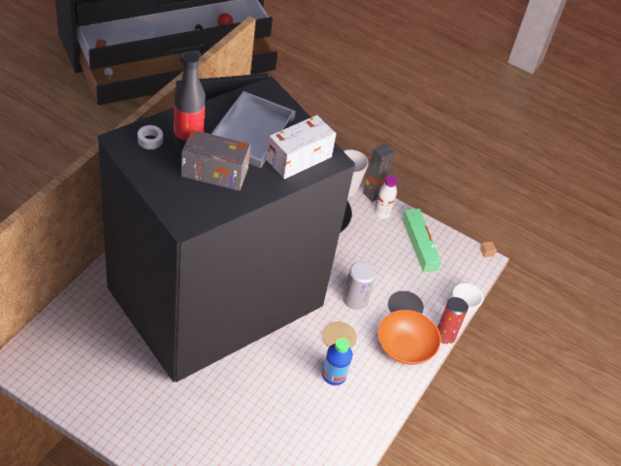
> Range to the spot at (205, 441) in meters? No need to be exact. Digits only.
2.1
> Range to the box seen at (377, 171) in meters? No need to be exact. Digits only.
2.6
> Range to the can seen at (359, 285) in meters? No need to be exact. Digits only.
2.3
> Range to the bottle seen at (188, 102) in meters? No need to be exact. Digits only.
1.9
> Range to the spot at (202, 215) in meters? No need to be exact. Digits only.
1.9
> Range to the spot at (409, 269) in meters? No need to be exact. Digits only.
2.5
